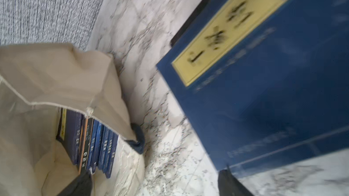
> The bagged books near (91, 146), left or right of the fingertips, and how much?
Left 14.7 cm
